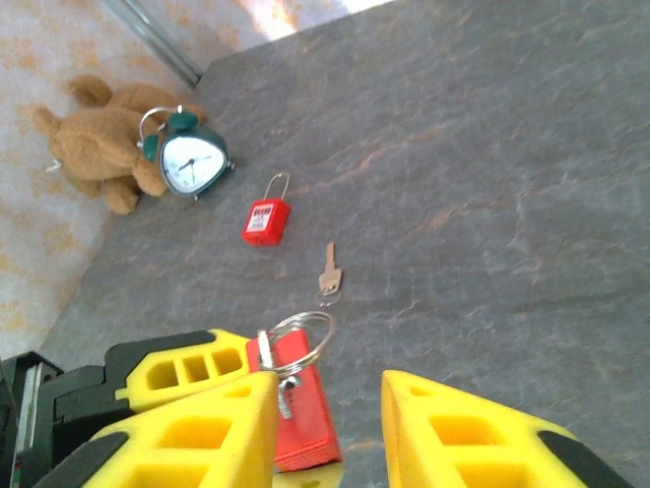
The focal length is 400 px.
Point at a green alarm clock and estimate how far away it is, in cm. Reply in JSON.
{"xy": [193, 151], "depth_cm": 49.7}
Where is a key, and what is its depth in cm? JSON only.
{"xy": [330, 279], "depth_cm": 35.0}
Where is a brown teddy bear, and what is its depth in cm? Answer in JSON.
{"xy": [95, 151], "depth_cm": 54.0}
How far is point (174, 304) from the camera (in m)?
0.454
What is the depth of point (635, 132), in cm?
27.7
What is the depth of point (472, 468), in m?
0.058
